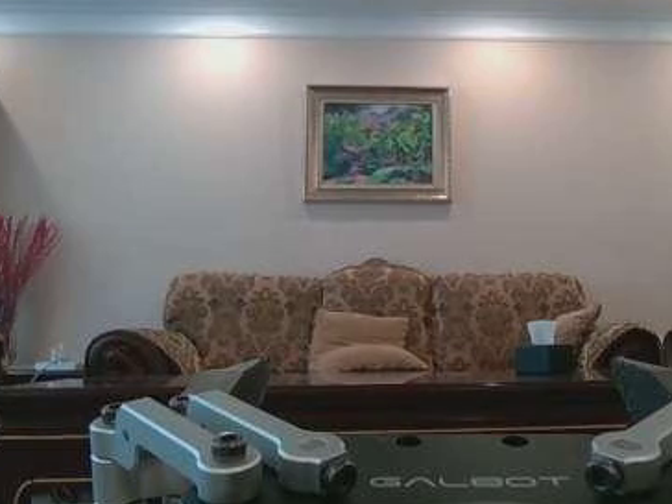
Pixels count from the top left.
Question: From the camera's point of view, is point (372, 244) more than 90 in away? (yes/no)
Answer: Yes

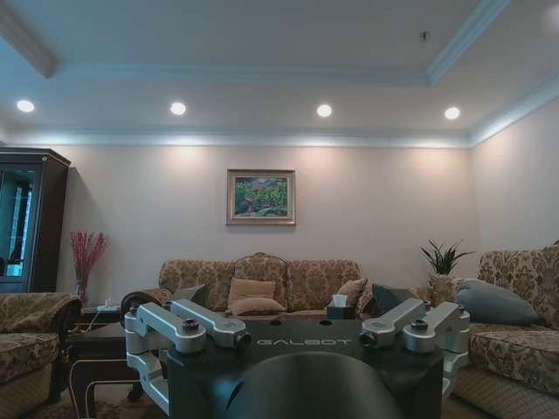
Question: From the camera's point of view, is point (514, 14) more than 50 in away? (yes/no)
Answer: Yes

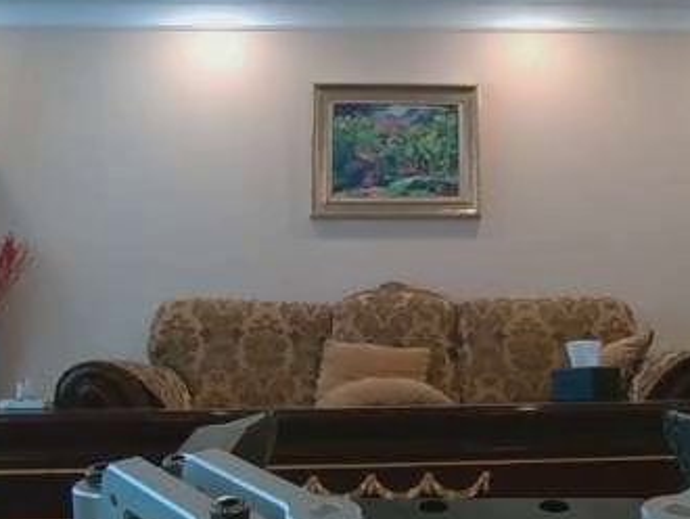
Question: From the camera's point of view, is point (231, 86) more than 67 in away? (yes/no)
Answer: Yes

